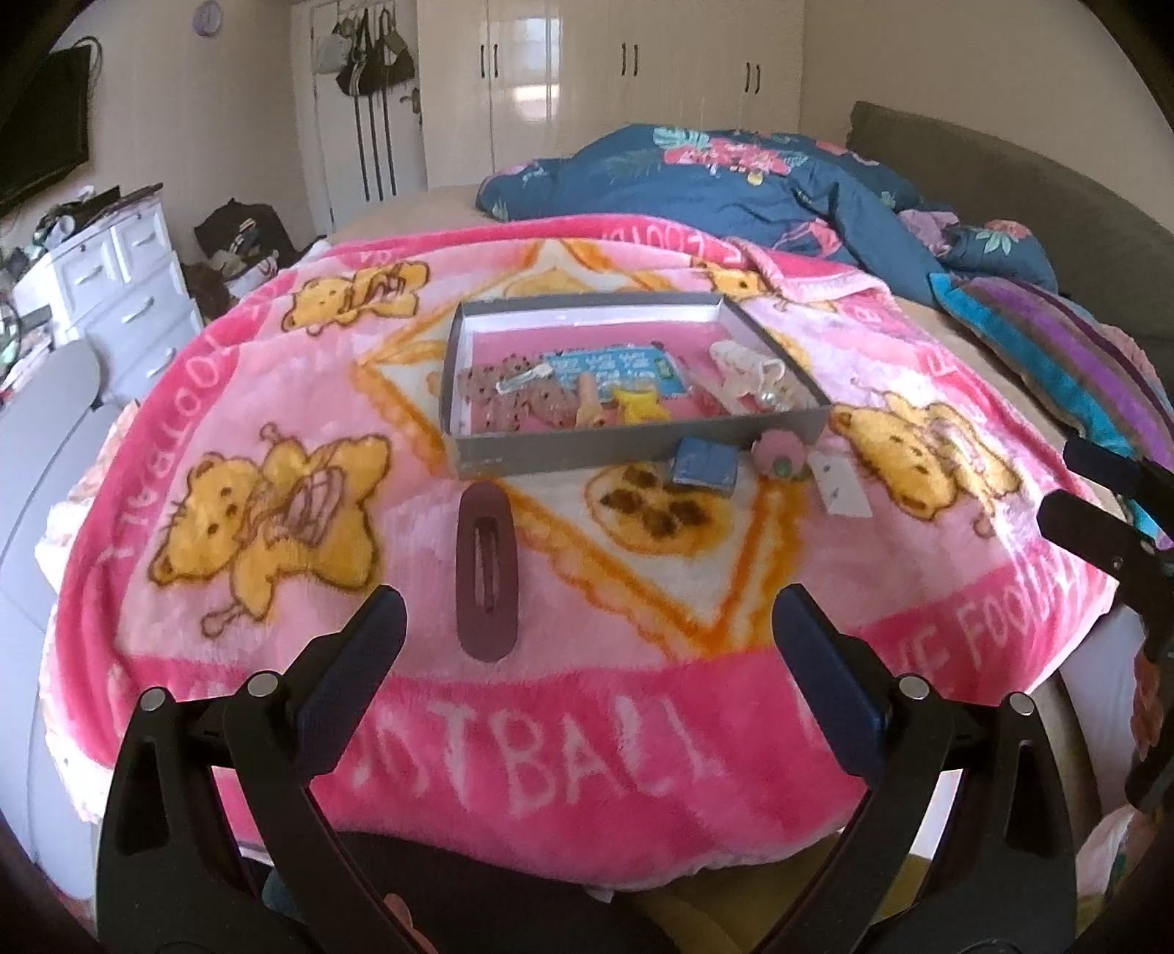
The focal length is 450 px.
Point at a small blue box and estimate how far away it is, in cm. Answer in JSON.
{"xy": [706, 465], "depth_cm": 29.5}
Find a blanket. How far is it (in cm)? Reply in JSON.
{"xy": [646, 740], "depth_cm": 18.2}
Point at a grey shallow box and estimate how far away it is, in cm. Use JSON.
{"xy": [478, 455], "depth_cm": 29.5}
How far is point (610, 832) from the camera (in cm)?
15.2
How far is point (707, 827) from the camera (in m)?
0.155
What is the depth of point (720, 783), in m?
0.168
